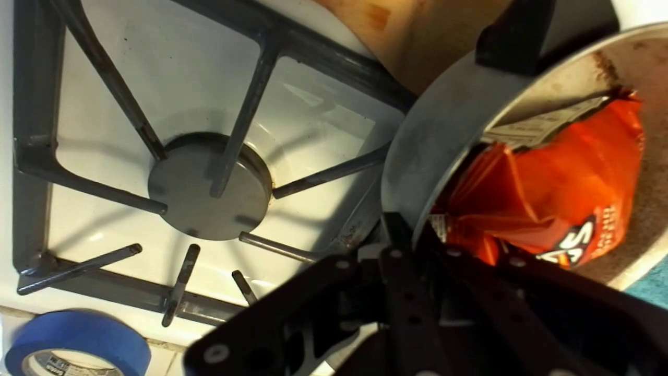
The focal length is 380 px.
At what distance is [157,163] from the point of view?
241 mm

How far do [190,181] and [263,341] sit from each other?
7.23 inches

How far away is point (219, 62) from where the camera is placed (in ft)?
0.723

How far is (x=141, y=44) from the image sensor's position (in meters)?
0.214

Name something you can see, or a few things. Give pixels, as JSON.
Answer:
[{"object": "red packet", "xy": [563, 172]}]

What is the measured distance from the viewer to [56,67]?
0.219 metres

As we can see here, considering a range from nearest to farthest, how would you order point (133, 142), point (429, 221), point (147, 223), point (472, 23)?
point (429, 221), point (472, 23), point (133, 142), point (147, 223)

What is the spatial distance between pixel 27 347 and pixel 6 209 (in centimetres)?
12.0

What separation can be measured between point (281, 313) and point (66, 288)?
0.298m

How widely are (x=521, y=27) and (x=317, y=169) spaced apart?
0.571ft

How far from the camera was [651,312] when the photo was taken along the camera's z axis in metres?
0.097

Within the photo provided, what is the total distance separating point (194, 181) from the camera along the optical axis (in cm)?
24.9

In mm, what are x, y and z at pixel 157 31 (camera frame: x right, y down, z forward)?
(-98, -87, 210)

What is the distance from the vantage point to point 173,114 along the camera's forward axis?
0.790 ft

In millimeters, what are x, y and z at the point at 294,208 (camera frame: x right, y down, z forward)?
(-33, 14, 298)

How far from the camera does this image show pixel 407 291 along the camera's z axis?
0.324 ft

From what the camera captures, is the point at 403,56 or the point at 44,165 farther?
the point at 44,165

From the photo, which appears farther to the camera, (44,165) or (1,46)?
(44,165)
